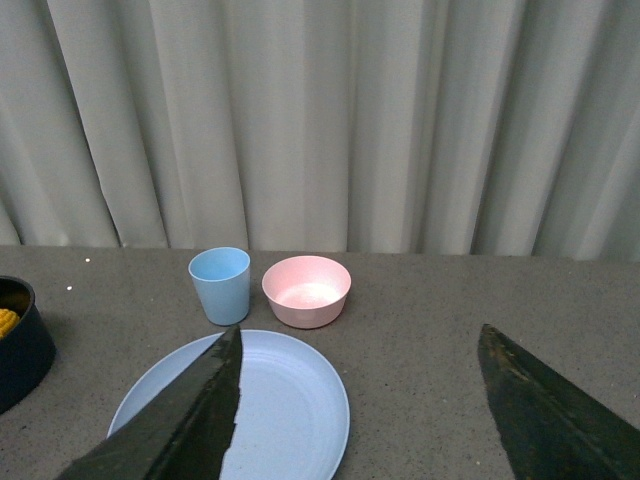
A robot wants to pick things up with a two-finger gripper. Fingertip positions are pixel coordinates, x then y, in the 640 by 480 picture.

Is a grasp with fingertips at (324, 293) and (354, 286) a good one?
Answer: Yes

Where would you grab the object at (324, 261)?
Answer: [[321, 294], [359, 286]]

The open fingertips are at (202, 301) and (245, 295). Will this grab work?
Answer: No

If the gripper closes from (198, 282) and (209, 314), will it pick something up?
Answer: Yes

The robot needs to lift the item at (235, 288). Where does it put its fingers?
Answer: [[189, 296], [257, 284]]

